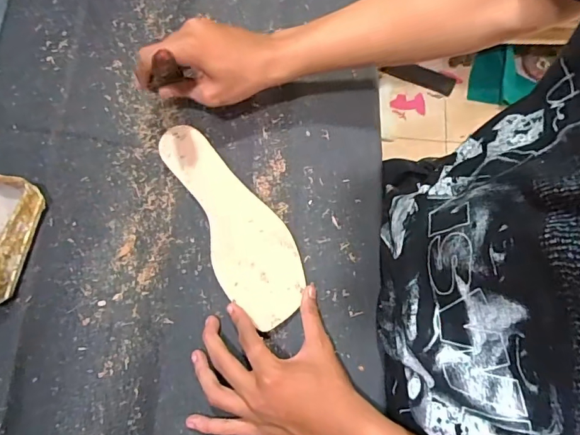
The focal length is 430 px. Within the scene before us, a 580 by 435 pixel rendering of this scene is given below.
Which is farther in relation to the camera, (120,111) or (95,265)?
(120,111)

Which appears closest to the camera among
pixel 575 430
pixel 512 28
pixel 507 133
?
pixel 575 430

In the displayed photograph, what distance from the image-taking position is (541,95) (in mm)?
313

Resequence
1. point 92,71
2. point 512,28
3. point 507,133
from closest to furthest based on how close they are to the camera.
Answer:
point 507,133 < point 512,28 < point 92,71

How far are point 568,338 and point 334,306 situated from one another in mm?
242

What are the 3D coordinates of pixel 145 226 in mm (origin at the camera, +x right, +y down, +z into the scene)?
(-163, 10, 492)

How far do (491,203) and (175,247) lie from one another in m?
0.315

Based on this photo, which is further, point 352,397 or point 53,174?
point 53,174

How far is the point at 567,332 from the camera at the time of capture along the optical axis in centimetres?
22.9

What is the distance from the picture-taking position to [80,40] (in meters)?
0.546

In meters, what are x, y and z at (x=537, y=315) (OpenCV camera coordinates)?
(0.141, 0.056, 0.247)

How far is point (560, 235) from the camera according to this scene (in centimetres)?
23.3

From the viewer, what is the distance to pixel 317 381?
38.7 centimetres

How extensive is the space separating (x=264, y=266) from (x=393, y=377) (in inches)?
6.34

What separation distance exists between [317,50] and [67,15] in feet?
1.151

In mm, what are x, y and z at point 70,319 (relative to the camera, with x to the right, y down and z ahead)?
(-234, 109, 465)

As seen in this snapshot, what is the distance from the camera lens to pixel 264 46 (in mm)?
426

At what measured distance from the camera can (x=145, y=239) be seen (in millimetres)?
488

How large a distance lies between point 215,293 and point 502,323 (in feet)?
0.912

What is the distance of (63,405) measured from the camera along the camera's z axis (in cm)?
44.4

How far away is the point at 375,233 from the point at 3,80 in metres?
0.480

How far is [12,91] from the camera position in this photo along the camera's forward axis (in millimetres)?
523

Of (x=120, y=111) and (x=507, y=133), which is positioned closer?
(x=507, y=133)
